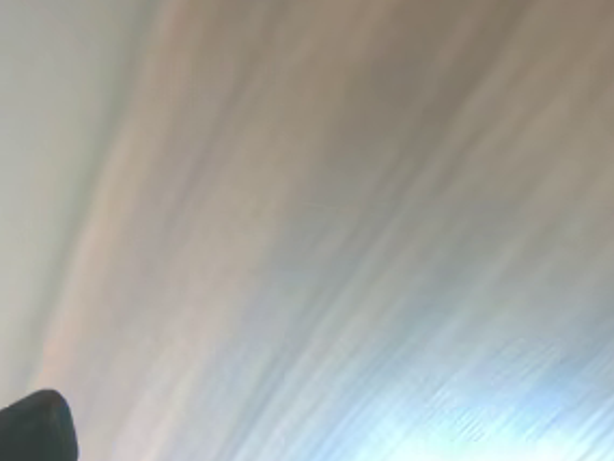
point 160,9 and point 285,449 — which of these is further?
point 160,9

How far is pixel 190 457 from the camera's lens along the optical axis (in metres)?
0.441

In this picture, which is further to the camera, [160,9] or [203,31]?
[160,9]

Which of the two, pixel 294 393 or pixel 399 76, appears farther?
pixel 294 393

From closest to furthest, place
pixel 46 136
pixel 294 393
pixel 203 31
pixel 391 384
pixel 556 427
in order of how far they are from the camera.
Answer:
pixel 556 427 < pixel 391 384 < pixel 294 393 < pixel 203 31 < pixel 46 136

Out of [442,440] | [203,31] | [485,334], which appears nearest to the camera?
[485,334]

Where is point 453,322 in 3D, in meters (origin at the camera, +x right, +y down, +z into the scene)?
(0.058, 0.036, 0.271)

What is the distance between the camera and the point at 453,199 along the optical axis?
10.53 inches

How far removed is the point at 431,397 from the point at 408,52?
0.141m

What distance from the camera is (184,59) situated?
42.8 centimetres

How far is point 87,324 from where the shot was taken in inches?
21.90

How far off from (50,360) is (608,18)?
53.7cm

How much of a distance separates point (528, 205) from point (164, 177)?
271 millimetres

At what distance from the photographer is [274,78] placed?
35.7cm

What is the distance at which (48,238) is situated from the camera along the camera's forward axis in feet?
1.836

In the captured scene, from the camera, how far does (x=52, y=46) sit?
0.451 metres

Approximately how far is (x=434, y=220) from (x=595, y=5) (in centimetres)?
10.4

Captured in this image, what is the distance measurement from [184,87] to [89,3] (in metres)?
0.080

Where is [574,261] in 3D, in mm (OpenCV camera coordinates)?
(90, 11, 227)

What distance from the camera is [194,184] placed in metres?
0.424

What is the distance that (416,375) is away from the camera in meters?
0.289

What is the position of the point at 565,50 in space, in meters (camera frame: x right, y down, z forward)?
(0.088, -0.061, 0.224)

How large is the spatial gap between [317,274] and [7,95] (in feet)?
0.821
